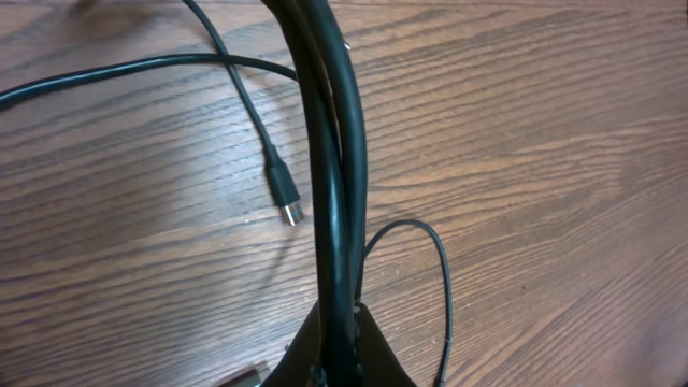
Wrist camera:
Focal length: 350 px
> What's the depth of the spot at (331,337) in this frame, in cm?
around 6.8 centimeters
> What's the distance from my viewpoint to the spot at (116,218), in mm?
around 181 millimeters
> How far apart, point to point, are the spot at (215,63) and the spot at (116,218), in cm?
around 9.9 centimeters
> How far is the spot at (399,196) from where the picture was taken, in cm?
around 25.5 centimeters
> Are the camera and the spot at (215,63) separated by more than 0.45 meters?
no
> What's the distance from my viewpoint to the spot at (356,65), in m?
around 0.236 meters
